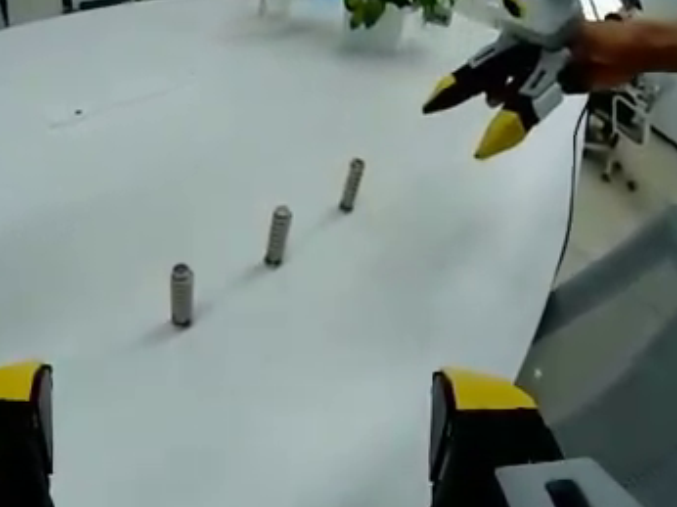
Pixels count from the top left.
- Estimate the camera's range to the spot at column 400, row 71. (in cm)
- ~80.1 cm
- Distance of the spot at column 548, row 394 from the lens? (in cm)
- ~34.1 cm
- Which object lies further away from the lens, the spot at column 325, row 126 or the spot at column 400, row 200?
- the spot at column 325, row 126
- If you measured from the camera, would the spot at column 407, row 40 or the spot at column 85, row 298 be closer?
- the spot at column 85, row 298
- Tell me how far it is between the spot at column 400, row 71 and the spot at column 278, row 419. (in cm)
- ~74.8 cm
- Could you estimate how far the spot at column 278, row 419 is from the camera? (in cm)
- ~25.5 cm
